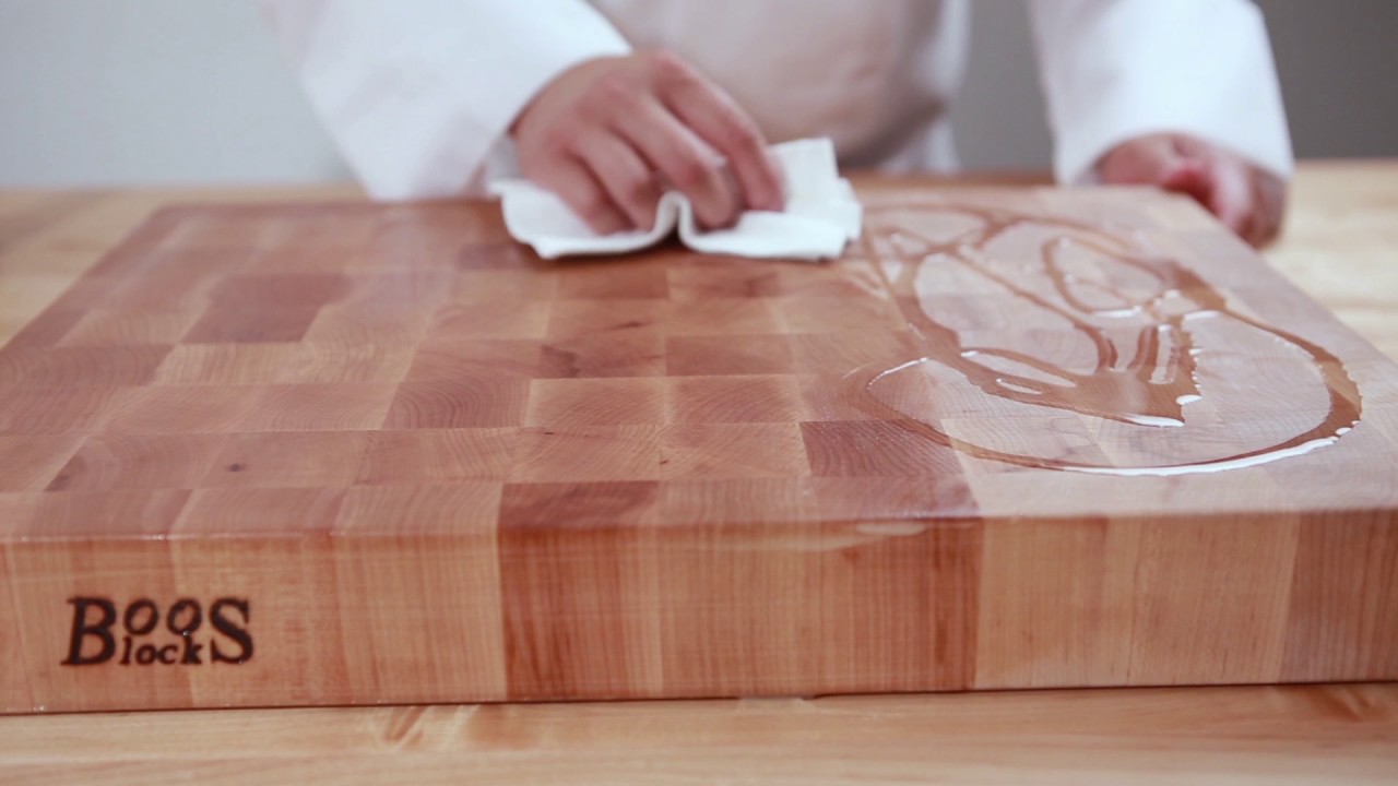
nearer item, the folded cloth vs pixel [494, 628]: pixel [494, 628]
pixel [860, 23] range from camera: 1036 millimetres
sensor-to-mineral oil puddle distance: 712 millimetres
pixel [1371, 616] z distance from camera: 583 millimetres
range to pixel [347, 488]: 596 millimetres
